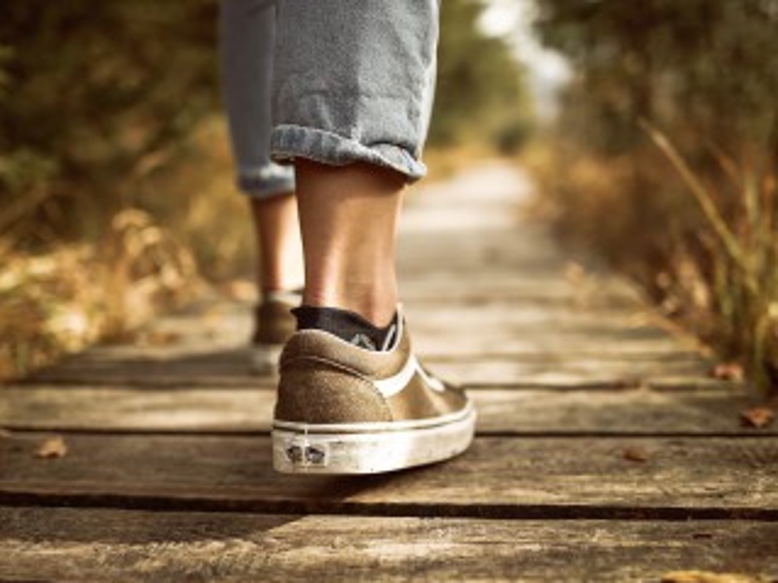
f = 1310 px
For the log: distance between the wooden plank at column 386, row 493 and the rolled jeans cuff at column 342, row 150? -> They're about 9.7 inches apart.
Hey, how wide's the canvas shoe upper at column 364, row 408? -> Around 4.5 inches, I'd say.
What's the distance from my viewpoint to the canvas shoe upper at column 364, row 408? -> Estimated at 36.8 inches.
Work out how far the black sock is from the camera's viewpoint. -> Maybe 38.2 inches.
